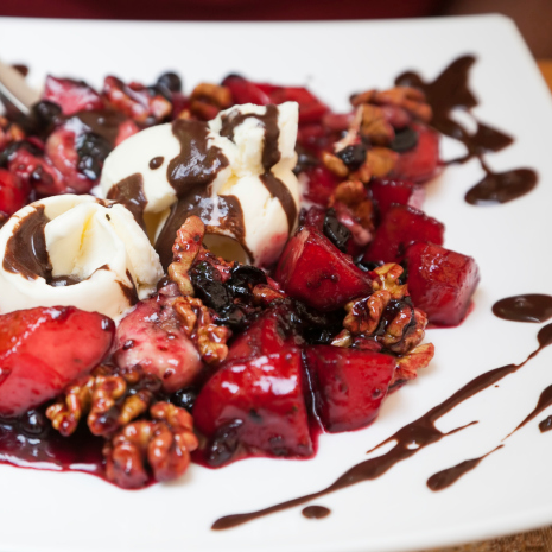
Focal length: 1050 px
### Quick one: depth of the sliced strawberry piece near (27, 356)? Roughly is fine.
Its depth is about 215 mm.

### In this image, is the dessert on plate near (137, 277) over 500 mm away from the camera?
No

### Would you say the scoop of vanilla ice cream near (232, 181) sits under 100 mm away from the camera?
No

### how much further back is pixel (443, 31) compared to the chopped walnut piece near (151, 448)
Roughly is fine.
Approximately 124 mm.

### pixel (102, 105) further than 400 mm from cam
No

### In three-dimensional space, how far apart are the dessert on plate near (137, 277) and the sliced strawberry piece near (27, 356)? Roughly is fine.
Close to 42 mm.

